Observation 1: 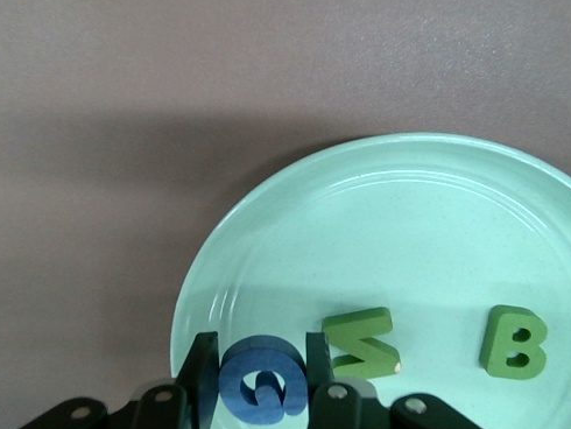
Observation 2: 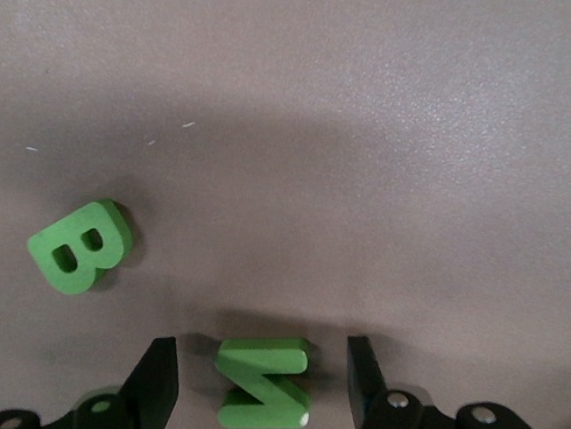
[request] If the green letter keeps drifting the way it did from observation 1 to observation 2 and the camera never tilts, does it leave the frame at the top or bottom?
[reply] Top
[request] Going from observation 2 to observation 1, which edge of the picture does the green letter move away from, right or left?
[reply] Left
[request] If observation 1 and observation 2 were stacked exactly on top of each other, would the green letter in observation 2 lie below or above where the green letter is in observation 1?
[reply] Above
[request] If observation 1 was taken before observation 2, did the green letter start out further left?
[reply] No
